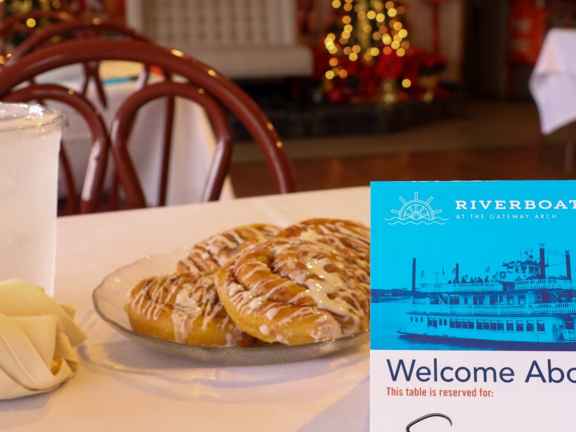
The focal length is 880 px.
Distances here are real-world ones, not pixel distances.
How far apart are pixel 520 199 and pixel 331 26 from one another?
25.9 ft

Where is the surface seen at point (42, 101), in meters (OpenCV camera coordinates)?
(-0.43, -0.20, 1.54)

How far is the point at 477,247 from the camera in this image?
0.41 metres

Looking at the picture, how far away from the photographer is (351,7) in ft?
26.5

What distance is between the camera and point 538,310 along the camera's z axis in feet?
1.37

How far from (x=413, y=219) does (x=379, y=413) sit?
0.31 ft

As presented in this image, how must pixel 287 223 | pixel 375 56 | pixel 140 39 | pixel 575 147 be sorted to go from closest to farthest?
pixel 287 223 < pixel 140 39 < pixel 575 147 < pixel 375 56

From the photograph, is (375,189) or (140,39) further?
(140,39)

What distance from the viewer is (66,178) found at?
1.75 meters

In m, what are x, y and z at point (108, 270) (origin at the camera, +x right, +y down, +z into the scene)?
(-0.18, 0.06, 0.90)

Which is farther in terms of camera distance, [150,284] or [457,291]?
[150,284]

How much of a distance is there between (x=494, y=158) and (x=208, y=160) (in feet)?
12.9

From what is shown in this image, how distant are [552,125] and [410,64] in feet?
8.43

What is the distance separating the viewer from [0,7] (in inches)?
283

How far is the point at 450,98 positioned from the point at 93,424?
7647 mm

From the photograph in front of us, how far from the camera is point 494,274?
42cm

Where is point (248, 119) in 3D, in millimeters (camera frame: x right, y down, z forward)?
(-60, -147, 1327)

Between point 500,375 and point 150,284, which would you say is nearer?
point 500,375

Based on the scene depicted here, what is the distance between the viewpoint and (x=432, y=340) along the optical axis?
420 mm

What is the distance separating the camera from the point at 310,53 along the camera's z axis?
24.5 ft

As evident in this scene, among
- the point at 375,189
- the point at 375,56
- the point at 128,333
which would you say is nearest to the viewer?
the point at 375,189

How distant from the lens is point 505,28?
928cm

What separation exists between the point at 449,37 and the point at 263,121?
7.77 meters
